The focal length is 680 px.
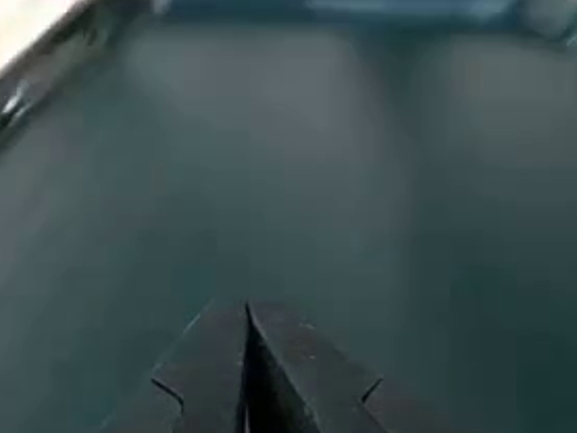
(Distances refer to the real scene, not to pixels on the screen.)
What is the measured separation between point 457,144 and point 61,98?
0.229m

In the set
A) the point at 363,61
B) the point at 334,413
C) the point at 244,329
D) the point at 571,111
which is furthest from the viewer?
the point at 363,61

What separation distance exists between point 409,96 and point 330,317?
176 mm

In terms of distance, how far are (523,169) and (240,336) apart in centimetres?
27.1

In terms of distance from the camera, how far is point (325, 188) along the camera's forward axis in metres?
0.325

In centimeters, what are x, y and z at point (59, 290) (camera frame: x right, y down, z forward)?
(-9.5, 3.1, 27.1)

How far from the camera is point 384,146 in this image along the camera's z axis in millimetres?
351

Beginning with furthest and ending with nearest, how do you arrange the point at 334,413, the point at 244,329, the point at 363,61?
1. the point at 363,61
2. the point at 244,329
3. the point at 334,413

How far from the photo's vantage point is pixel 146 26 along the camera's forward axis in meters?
0.487

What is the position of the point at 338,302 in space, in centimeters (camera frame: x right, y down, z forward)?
(1.8, 3.3, 26.4)

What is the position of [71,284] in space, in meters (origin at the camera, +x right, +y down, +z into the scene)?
(-0.091, 0.028, 0.274)

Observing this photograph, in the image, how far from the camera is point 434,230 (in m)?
0.297

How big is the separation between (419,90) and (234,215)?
149 mm

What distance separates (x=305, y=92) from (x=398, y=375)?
8.15 inches

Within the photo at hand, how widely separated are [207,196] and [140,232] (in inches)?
1.50

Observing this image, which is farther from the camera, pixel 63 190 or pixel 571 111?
pixel 571 111

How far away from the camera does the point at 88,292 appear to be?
0.271 meters

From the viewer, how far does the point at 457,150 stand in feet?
1.133

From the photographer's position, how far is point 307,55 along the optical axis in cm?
43.9

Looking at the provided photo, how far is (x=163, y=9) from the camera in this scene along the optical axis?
0.496 metres

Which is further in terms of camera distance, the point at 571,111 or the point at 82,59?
the point at 82,59

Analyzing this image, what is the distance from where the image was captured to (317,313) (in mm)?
259

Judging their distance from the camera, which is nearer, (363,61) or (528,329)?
(528,329)
